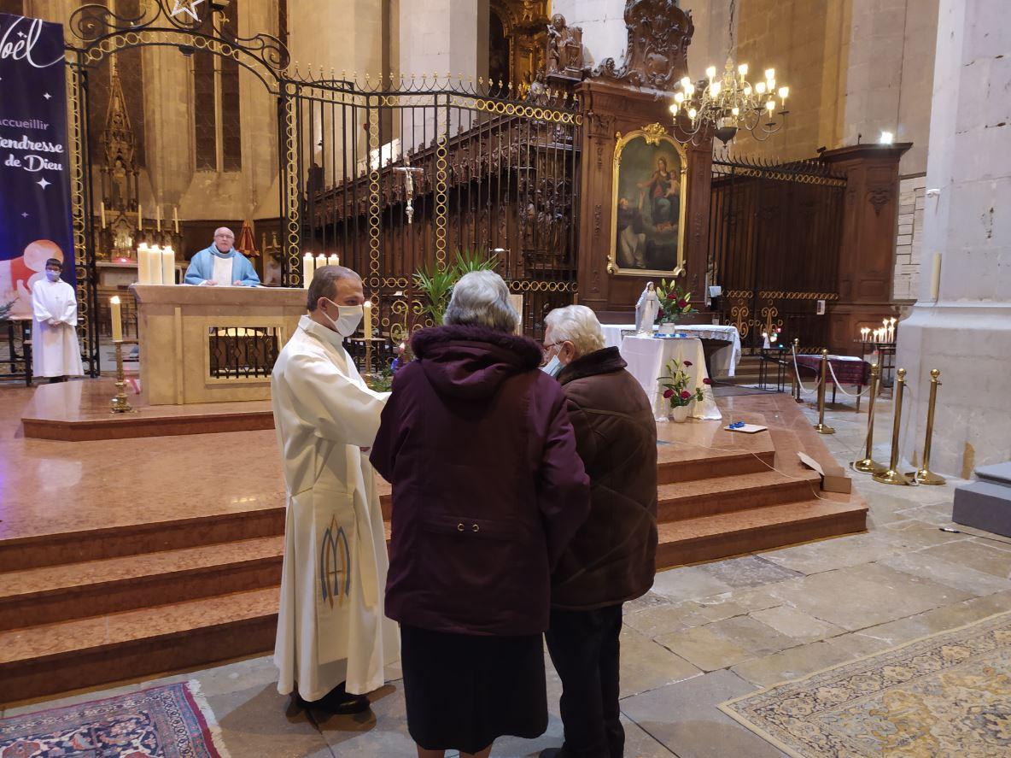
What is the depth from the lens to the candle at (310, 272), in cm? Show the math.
Edge pixels: (307, 252), (308, 287)
Physical size across the view ≈ 32.9 cm
Size in pixels = √((308 − 307)² + (287 − 252)²) = 35 px
Focal length ≈ 690 px
Depth = focal length × physical size ÷ size in pixels = 690 × 32.9 ÷ 35 = 648.6 cm
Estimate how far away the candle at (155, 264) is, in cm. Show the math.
Edge pixels: (154, 245), (156, 284)
Physical size across the view ≈ 35.5 cm
Size in pixels = √((156 − 154)² + (284 − 245)²) = 39 px
Depth = focal length × physical size ÷ size in pixels = 690 × 35.5 ÷ 39 = 628.1 cm
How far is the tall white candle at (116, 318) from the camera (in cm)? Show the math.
Edge pixels: (114, 295), (117, 342)
Physical size across the view ≈ 39.3 cm
Size in pixels = √((117 − 114)² + (342 − 295)²) = 47 px
Depth = focal length × physical size ÷ size in pixels = 690 × 39.3 ÷ 47 = 577.0 cm
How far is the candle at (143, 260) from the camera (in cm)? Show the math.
Edge pixels: (143, 242), (144, 284)
Physical size across the view ≈ 37.3 cm
Size in pixels = √((144 − 143)² + (284 − 242)²) = 42 px
Depth = focal length × physical size ÷ size in pixels = 690 × 37.3 ÷ 42 = 612.8 cm
